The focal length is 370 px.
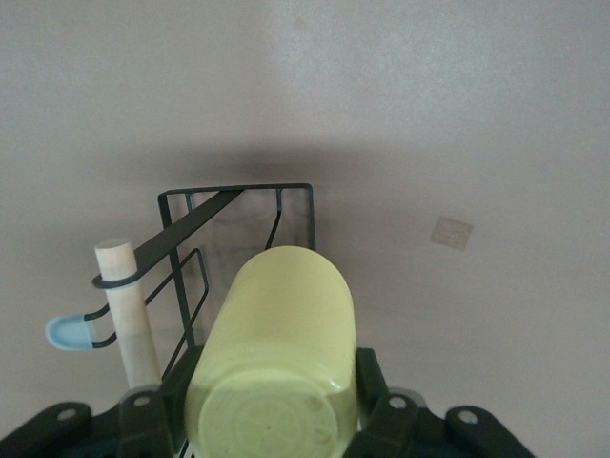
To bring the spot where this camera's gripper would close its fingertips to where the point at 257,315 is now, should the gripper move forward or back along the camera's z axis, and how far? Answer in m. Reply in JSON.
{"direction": "back", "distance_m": 0.022}

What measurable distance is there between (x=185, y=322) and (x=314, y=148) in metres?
0.199

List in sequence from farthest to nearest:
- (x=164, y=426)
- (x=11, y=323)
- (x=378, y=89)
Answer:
(x=11, y=323)
(x=378, y=89)
(x=164, y=426)

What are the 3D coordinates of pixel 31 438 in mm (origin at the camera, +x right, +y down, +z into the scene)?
(-73, 55, 97)

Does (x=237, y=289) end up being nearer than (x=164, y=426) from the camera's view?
No

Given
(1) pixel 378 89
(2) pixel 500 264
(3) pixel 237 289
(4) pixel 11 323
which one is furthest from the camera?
(4) pixel 11 323

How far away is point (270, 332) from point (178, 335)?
0.273 meters

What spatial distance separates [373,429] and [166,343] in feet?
1.063

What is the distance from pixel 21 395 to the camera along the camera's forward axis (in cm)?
41.4

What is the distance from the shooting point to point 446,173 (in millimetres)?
291

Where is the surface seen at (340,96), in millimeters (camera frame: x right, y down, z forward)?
(25, -102, 281)

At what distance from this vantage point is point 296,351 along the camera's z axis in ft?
0.404

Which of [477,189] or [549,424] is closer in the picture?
[477,189]

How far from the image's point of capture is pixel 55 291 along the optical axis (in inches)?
14.36

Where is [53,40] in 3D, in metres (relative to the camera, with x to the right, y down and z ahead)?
(-0.200, -0.150, 0.289)

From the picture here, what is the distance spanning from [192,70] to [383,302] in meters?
0.252

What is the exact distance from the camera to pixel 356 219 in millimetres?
310

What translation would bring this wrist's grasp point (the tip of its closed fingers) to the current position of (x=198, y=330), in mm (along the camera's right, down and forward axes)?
(-97, 39, 200)

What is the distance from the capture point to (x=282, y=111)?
289mm

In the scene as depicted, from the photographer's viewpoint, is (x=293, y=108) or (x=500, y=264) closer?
(x=293, y=108)

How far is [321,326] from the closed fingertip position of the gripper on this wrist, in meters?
0.036

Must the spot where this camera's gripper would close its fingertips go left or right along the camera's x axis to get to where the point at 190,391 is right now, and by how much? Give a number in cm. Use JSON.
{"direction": "left", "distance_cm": 2.9}

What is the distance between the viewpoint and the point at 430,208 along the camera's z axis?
0.301 meters

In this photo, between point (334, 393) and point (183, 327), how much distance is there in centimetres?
28.1

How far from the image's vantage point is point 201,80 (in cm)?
28.8

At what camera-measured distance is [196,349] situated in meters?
0.150

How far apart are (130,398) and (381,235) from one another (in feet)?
0.772
